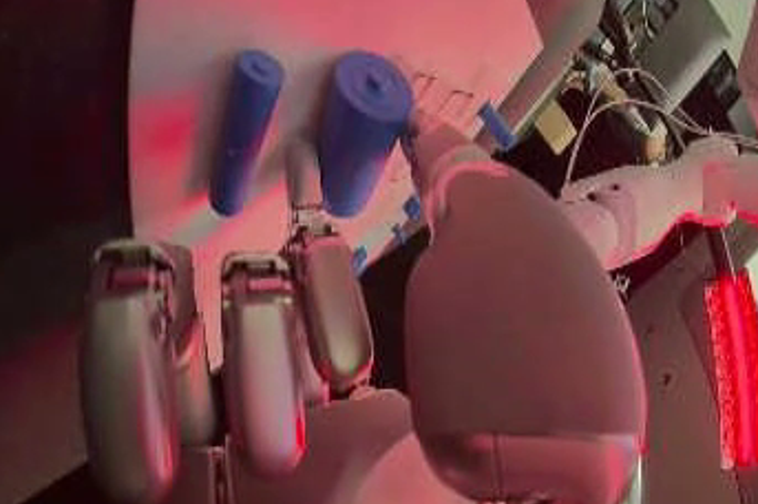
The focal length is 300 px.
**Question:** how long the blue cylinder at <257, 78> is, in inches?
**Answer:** 1.9 inches

